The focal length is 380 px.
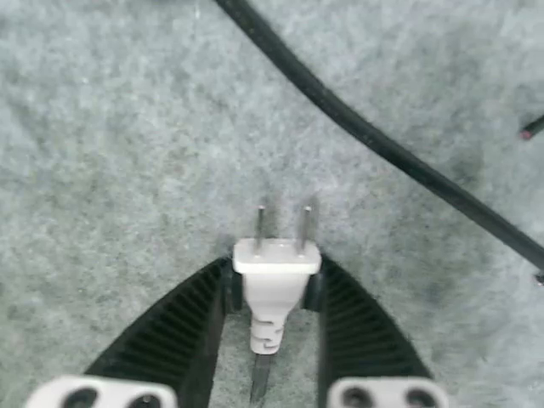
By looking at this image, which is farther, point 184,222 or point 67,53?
point 184,222

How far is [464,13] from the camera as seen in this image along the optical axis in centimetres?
9.7

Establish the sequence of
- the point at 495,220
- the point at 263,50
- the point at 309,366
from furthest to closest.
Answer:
the point at 309,366 > the point at 495,220 > the point at 263,50

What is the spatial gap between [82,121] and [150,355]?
6.1 cm

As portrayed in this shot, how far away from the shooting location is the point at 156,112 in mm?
101

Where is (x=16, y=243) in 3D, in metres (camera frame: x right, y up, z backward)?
(-0.076, -0.011, -0.111)

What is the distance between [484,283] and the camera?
135mm

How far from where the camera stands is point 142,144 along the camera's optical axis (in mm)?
104

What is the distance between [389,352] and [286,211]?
0.158 ft

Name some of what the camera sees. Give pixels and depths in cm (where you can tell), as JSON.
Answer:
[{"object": "white two-prong plug", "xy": [275, 270], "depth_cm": 10.9}, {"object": "black cord", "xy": [382, 144]}]

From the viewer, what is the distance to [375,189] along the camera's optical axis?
4.55 inches

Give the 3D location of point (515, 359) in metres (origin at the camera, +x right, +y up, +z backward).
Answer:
(0.093, -0.062, -0.152)

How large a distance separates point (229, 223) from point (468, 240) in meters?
0.08

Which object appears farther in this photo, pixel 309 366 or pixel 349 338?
pixel 309 366

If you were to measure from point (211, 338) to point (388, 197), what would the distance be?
0.214 feet

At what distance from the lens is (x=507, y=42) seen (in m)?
0.10

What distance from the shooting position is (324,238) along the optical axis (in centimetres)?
12.1

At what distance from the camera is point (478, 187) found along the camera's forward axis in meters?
0.12
